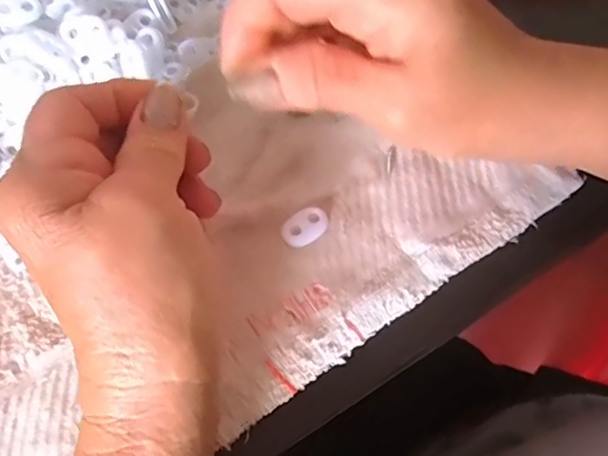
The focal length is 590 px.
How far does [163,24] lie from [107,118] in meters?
0.100

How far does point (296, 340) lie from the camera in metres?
0.248

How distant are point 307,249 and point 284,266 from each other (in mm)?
14

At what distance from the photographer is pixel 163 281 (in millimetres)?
181

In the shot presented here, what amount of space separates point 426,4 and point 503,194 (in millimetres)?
128

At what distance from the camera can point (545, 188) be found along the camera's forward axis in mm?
281

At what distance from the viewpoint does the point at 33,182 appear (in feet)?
0.595

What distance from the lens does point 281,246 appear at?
10.47 inches

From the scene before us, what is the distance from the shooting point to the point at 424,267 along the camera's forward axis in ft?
0.859

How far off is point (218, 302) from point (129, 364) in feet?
0.261

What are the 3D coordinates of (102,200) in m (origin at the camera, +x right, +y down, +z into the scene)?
(-0.061, -0.008, 0.179)

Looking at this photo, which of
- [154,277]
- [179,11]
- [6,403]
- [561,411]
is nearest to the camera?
[154,277]

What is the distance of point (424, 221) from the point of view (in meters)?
0.271

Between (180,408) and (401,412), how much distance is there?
0.291 metres

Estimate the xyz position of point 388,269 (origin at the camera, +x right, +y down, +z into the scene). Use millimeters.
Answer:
(38, 18, 263)

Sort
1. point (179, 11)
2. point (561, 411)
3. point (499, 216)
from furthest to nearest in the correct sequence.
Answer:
1. point (561, 411)
2. point (179, 11)
3. point (499, 216)

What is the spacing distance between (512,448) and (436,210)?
0.159 m

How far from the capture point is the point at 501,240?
0.271 m

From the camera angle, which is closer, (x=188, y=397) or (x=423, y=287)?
(x=188, y=397)

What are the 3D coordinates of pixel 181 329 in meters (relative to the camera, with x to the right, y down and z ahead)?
(-0.038, 0.032, 0.182)

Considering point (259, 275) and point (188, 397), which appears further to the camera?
point (259, 275)

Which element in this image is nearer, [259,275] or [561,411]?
[259,275]

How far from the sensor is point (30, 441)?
241mm
